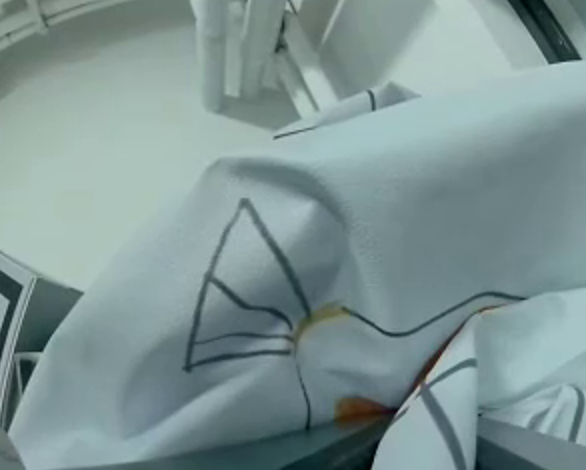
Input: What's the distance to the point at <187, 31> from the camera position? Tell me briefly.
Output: 66.9 in.
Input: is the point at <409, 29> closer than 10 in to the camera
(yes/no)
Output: No
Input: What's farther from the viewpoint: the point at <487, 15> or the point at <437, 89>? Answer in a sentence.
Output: I think the point at <437, 89>.
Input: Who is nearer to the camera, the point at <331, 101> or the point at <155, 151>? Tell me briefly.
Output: Should be the point at <331, 101>.
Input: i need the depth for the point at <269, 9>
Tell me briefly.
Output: Depth: 42.2 in.
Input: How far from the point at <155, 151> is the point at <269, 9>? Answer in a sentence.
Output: I get 32.5 in.
